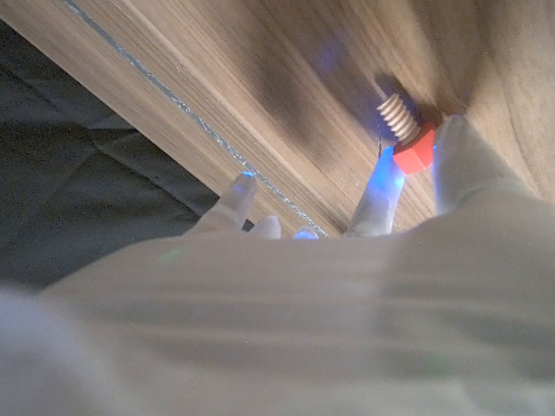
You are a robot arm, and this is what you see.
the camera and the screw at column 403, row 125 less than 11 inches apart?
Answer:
Yes
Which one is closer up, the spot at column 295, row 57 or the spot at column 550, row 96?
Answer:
The spot at column 550, row 96 is closer to the camera.
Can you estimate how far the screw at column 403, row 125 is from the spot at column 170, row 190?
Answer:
I get 19.8 inches.
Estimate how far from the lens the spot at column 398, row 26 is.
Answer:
About 4.4 inches.
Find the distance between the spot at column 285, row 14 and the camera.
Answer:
I'd say 5.7 inches.
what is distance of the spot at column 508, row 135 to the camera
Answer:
About 4.6 inches from the camera.
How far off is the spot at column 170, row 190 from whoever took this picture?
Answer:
Depth: 22.2 inches.
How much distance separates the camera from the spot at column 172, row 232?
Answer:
That's 22.4 inches.
